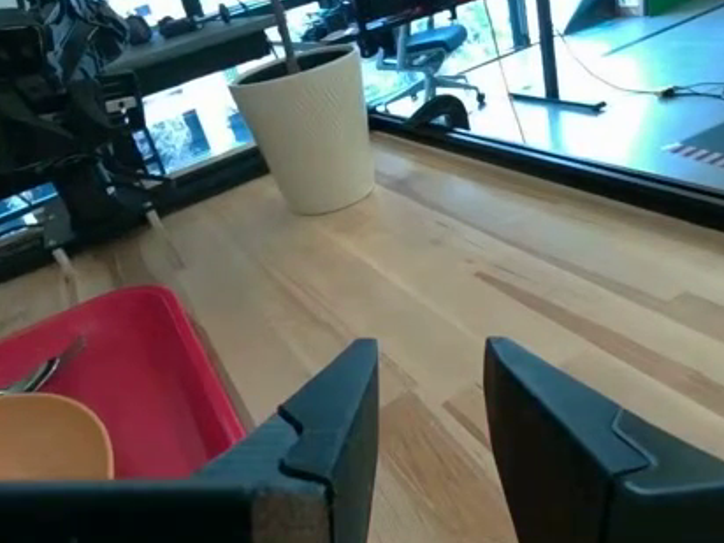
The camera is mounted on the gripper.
Guess how far the spot at (605, 101) is from the lens. Answer in cm. Roughly is fine. 312 centimetres
Which is the more distant of the spot at (656, 257) and the spot at (357, 139)? the spot at (357, 139)
Measure how far the spot at (656, 257) and the spot at (245, 215) are from each other. Answer in cm. Roughly is fine. 42 centimetres
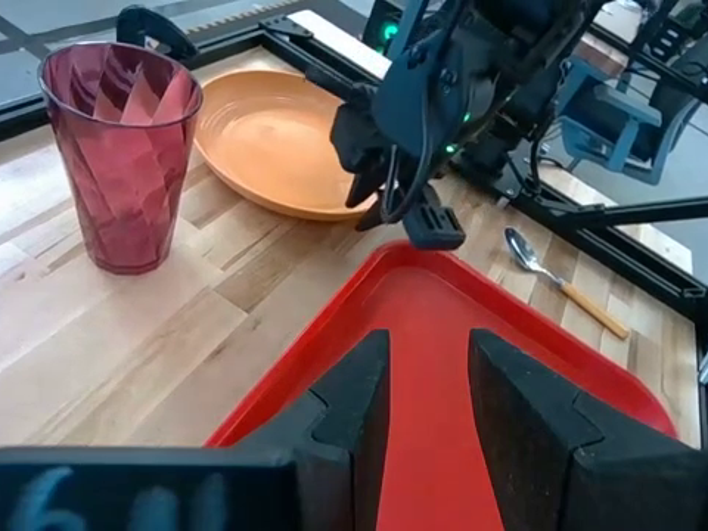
Guess how far the spot at (98, 398) is from the lens. Answer in cm. Roughly is fine. 34 centimetres
Which is the more distant of the spot at (278, 242) and the spot at (379, 396)? the spot at (278, 242)
Measure how far the spot at (379, 396) and the spot at (278, 242) are from each other. Answer in cm. Roughly is fine. 41 centimetres
